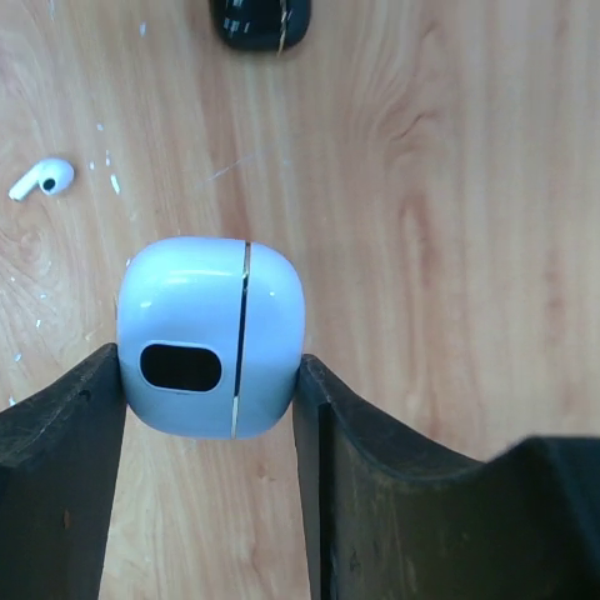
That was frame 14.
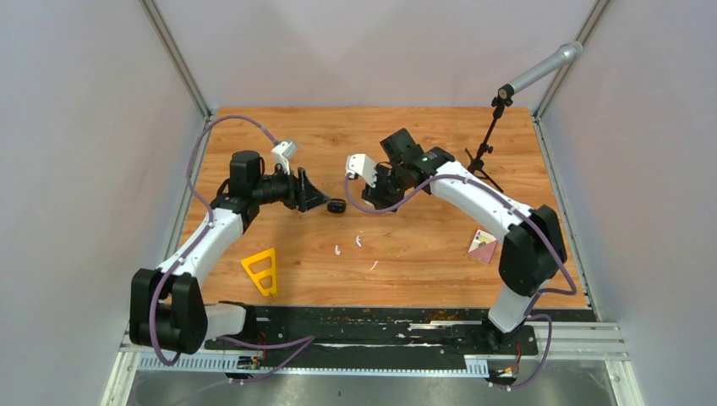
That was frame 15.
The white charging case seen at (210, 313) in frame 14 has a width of 0.042 m.
